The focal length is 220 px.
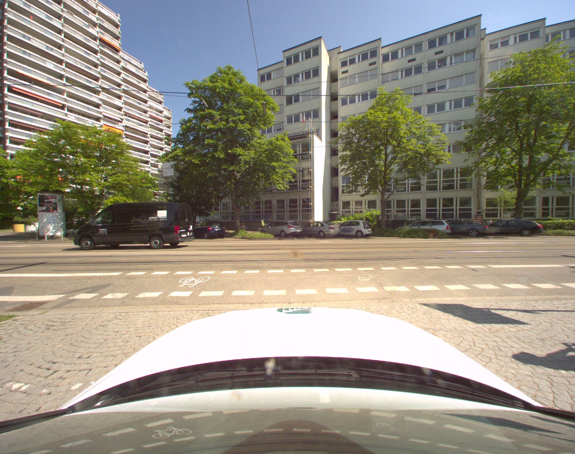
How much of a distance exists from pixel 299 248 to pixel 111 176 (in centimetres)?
2104

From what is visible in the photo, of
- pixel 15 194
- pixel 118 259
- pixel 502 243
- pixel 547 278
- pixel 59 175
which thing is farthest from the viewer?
pixel 15 194

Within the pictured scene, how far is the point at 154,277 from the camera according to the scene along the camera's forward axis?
6.13 m

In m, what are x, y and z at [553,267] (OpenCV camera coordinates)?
(8.10, 1.28, 6.64)

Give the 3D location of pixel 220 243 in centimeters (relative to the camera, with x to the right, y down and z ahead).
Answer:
(-476, 122, 1449)

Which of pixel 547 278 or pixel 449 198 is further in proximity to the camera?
pixel 449 198

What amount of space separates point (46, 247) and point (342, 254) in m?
18.1

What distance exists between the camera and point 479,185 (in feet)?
96.0

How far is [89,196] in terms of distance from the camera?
1870 cm

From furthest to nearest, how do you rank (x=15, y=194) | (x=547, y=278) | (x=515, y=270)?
1. (x=15, y=194)
2. (x=515, y=270)
3. (x=547, y=278)

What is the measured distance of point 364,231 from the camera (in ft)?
59.0

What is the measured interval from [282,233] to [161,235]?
908 centimetres

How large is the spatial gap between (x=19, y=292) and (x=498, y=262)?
13723 mm

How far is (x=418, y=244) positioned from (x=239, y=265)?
10.5 m

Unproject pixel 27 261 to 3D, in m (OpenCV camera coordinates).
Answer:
(-10.69, 1.42, 8.71)

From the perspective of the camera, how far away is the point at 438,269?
6571 mm

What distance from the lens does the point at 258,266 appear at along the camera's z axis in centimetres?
735

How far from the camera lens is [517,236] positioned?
56.8 ft

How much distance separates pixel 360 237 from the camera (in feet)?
59.4

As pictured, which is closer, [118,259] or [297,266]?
[297,266]

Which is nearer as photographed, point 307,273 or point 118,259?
point 307,273

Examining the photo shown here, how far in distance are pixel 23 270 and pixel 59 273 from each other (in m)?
1.59

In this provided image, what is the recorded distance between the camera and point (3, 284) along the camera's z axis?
5799mm
